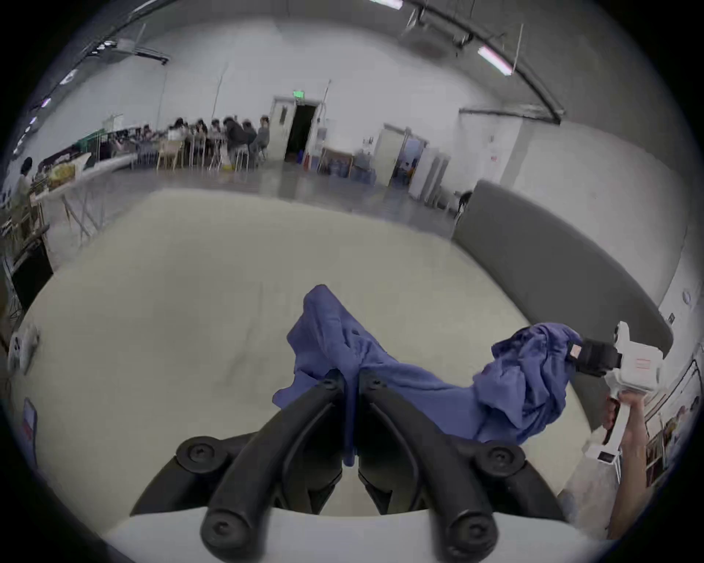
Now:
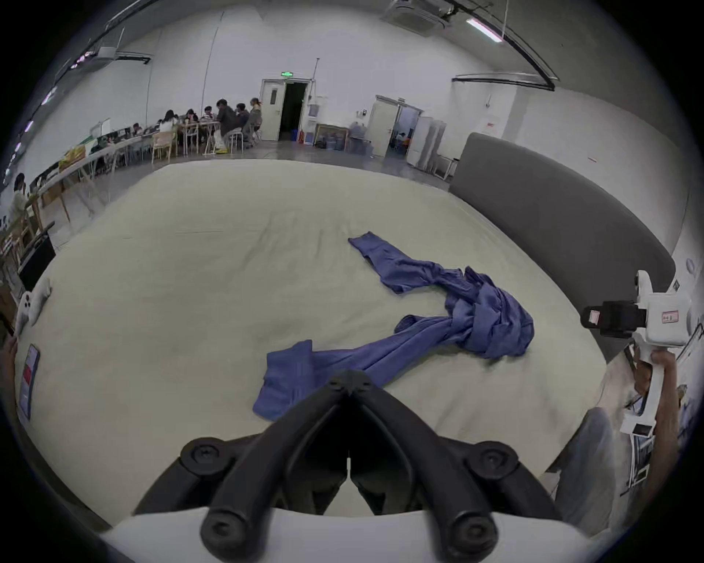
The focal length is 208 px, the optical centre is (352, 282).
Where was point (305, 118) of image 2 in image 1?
[312, 141]
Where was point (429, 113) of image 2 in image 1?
[434, 144]
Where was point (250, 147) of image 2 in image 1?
[256, 166]
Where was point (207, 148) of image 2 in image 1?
[212, 163]
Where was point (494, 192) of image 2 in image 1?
[499, 249]
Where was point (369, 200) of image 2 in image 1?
[368, 268]
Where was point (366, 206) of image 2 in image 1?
[364, 279]
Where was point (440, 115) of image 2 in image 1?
[445, 147]
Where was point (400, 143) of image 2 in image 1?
[403, 172]
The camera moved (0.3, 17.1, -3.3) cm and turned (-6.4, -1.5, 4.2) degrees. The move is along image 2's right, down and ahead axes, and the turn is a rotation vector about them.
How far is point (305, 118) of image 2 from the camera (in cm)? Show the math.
In image 1: (312, 141)
Lens distortion: too large to triangulate
Depth ≈ 498.1 cm
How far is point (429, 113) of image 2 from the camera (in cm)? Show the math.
In image 1: (434, 144)
Lens distortion: too large to triangulate
Depth ≈ 541.9 cm
